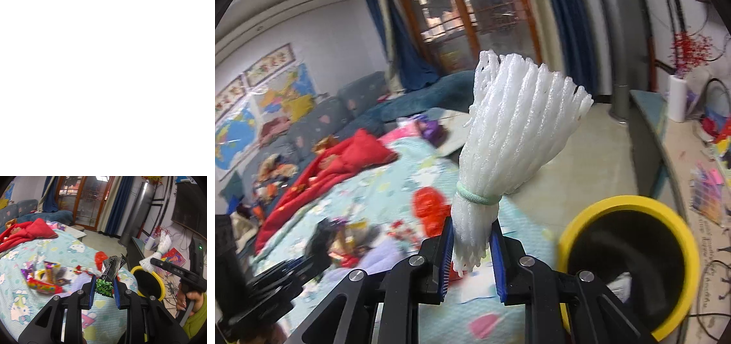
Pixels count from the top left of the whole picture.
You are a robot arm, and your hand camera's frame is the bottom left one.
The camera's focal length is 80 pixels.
d(the red bag at (100, 258), the bed at (72, 253)) ... 6 inches
dist the surface at (118, 205) to the black-and-green snack wrapper at (110, 271) ... 80 inches
the yellow-rimmed bin at (161, 283) depth ... 16 inches
nearest to cam (the bed at (72, 253)|the red bag at (100, 258)) ... the red bag
est. distance the surface at (122, 227) to the yellow-rimmed bin at (161, 283) ... 78 inches
larger camera distance the black-and-green snack wrapper at (110, 271) or the surface at (48, 236) ... the surface at (48, 236)
the surface at (163, 254)–the surface at (113, 228) distance ... 79 inches
Euclidean the surface at (48, 236)–the surface at (117, 264) ... 17 inches
